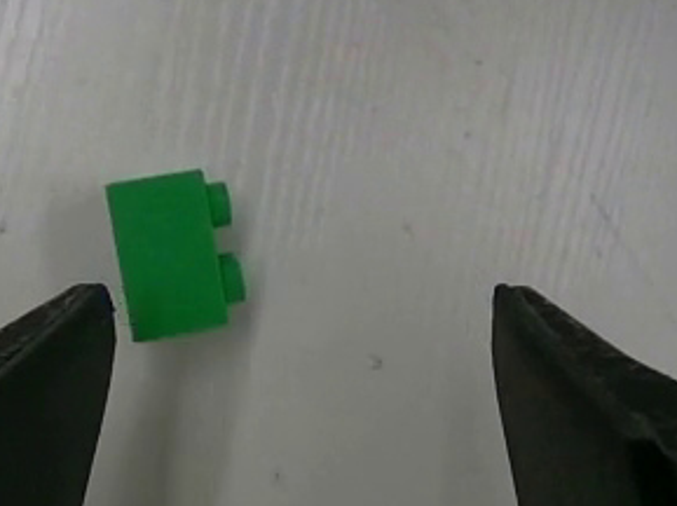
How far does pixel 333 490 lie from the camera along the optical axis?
0.720 feet

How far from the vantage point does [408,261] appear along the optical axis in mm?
220

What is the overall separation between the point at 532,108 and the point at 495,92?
10 millimetres

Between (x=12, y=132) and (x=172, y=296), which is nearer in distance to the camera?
(x=172, y=296)

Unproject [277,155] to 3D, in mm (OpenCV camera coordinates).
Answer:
(-14, -23, 212)

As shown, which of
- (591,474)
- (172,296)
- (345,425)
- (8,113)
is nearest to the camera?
(591,474)

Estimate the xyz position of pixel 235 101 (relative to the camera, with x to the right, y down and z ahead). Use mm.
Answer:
(-24, -35, 209)

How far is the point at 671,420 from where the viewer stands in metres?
0.09

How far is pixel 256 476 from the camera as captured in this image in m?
0.21

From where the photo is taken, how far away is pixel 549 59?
22.4cm

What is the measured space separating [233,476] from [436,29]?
0.379ft

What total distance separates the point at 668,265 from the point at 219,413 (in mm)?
118

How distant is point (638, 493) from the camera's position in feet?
0.26

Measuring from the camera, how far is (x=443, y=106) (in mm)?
219

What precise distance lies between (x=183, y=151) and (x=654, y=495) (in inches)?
5.93

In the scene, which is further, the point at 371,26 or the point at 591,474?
the point at 371,26

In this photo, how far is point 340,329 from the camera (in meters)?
0.22

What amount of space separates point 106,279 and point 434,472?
9.0cm

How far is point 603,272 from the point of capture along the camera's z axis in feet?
0.76

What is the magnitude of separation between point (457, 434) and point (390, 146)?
0.07 m

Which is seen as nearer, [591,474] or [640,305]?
[591,474]

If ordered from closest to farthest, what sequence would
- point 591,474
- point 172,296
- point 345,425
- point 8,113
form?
point 591,474 < point 172,296 < point 8,113 < point 345,425

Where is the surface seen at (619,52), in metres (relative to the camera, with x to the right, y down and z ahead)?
(0.070, -0.050, 0.228)
